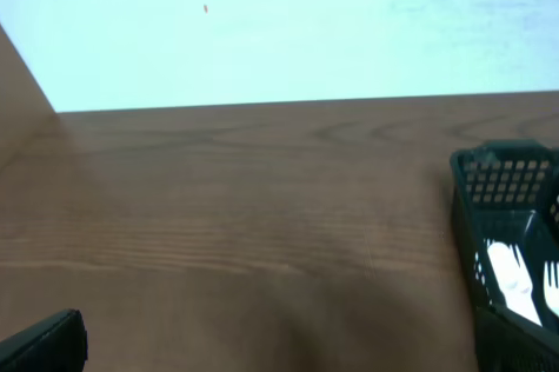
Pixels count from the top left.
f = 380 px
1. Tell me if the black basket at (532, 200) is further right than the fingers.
yep
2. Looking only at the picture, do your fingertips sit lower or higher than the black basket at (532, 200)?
In the picture, the fingertips appear lower than the black basket at (532, 200).
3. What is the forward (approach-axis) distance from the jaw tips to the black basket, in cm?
That'd be 31.1 centimeters.
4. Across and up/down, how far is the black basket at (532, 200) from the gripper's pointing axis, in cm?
You'd move 27.2 centimeters right and 12.8 centimeters down.
